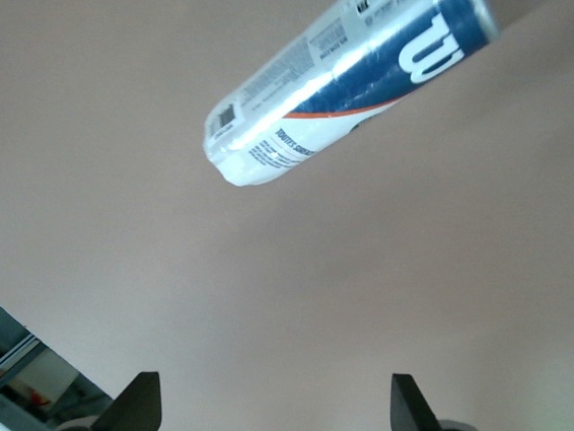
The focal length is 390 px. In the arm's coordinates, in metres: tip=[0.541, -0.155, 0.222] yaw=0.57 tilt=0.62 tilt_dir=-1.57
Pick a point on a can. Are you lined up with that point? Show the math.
Can: pixel (368, 53)
Spot straight below the gripper: (380, 179)
Gap right in the picture ≈ -0.002 m
Gap up in the picture ≈ 0.110 m
Picture right, in the arm's axes = (cos(yaw), sin(yaw)) = (cos(0.57), sin(0.57)) = (0.842, 0.540)
Picture up, in the arm's axes = (-sin(yaw), cos(yaw)) = (-0.540, 0.842)
Move = gap right × picture right + gap up × picture up = -0.002 × (0.842, 0.540) + 0.110 × (-0.540, 0.842) = (-0.061, 0.092) m
Goal = tip + move = (0.541, -0.155) + (-0.061, 0.092) = (0.480, -0.063) m
Distance to move = √((-0.061)² + 0.092²) = 0.110 m
Lined up (within 0.02 m)? 0.110 ≥ 0.02, so no
